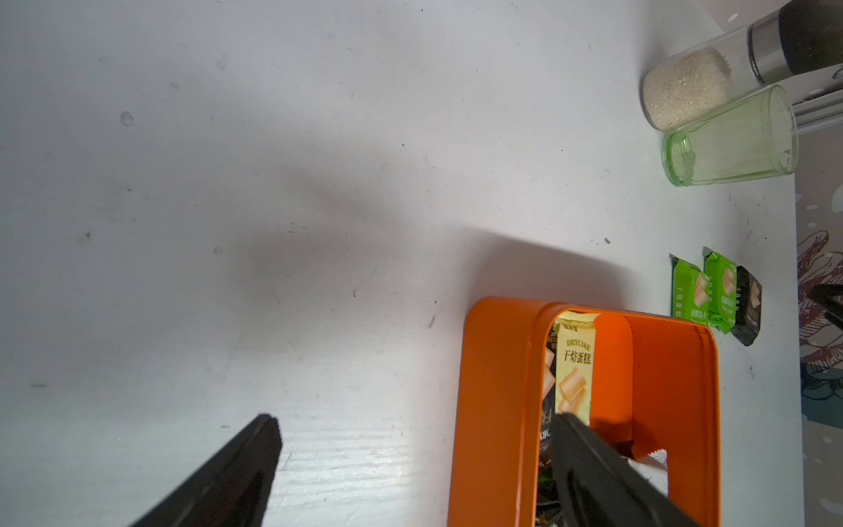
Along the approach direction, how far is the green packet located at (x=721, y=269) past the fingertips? 225 mm.
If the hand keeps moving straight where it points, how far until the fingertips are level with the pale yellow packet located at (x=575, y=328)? 104 mm.
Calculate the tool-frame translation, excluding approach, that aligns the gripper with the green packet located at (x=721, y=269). Right by 340 mm, then down by 71 mm.
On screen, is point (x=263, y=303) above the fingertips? Yes.
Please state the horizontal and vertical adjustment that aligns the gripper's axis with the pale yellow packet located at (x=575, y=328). Right by 112 mm, then down by 48 mm.
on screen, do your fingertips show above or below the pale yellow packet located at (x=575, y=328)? Below.
